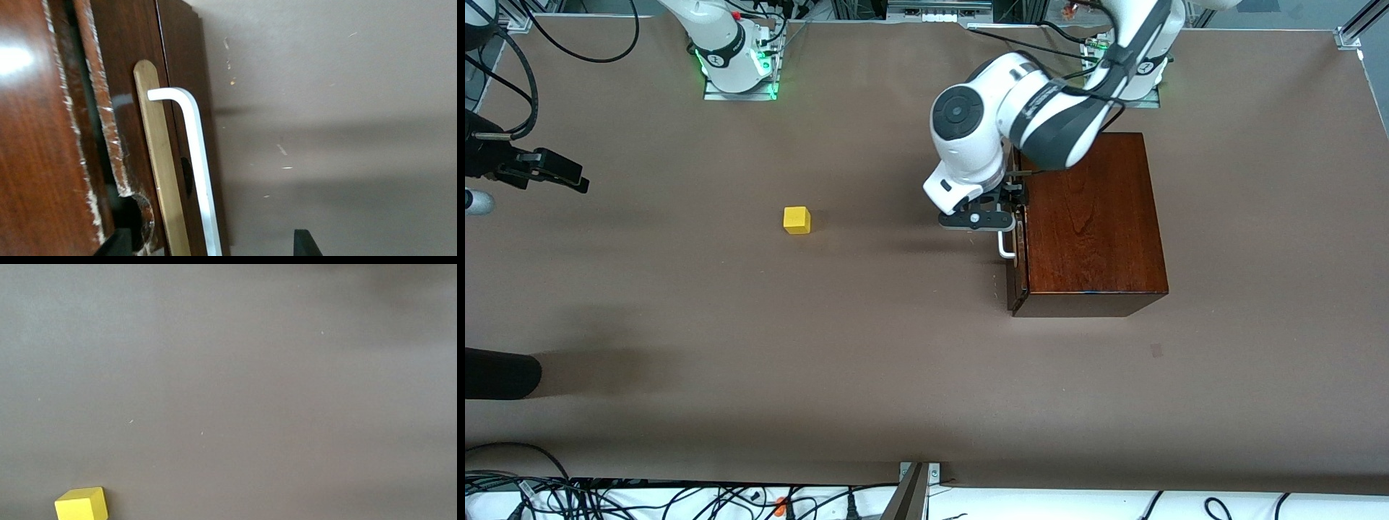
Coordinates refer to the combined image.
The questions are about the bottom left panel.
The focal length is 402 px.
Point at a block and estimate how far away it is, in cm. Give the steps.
Position in the image: (80, 511)
Endpoints: (57, 515), (107, 507)
Size in pixels = √((107 - 57)² + (515 - 507)²) = 51 px
Actual size ≈ 6.6 cm
Distance = focal length × actual size / size in pixels = 402 × 6.6 / 51 = 52.0 cm
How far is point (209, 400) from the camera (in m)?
0.55
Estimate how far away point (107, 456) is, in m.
0.57
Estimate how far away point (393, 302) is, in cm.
51.2
